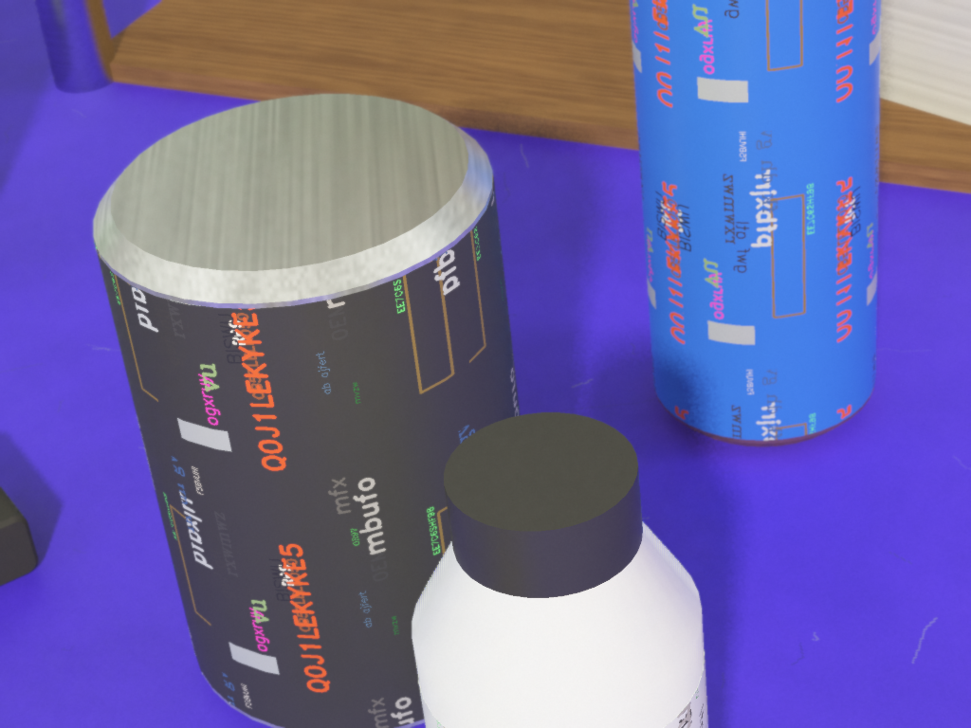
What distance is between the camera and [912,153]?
55.7 cm

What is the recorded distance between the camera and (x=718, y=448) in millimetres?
464

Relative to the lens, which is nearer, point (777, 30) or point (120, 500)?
point (777, 30)

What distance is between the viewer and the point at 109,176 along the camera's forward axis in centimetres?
60.8

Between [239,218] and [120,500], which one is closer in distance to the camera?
[239,218]

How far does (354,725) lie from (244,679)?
24 millimetres

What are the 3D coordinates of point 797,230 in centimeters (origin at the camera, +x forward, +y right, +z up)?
(42.6, 6.7, 2.9)

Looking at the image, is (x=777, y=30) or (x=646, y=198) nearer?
(x=777, y=30)

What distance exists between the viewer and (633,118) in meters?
0.590

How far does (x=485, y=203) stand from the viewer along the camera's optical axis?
1.165 ft

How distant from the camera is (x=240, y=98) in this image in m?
0.644

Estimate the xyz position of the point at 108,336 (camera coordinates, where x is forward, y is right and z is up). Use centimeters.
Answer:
(53.1, -10.1, 0.7)

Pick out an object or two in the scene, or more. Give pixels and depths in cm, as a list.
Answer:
- can (308, 383): 34.4 cm

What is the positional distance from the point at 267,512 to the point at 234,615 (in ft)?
0.102

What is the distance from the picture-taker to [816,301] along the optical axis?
0.437 metres

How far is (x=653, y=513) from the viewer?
1.465 ft

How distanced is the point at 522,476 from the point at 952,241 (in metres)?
0.260

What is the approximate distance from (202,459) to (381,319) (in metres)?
0.046
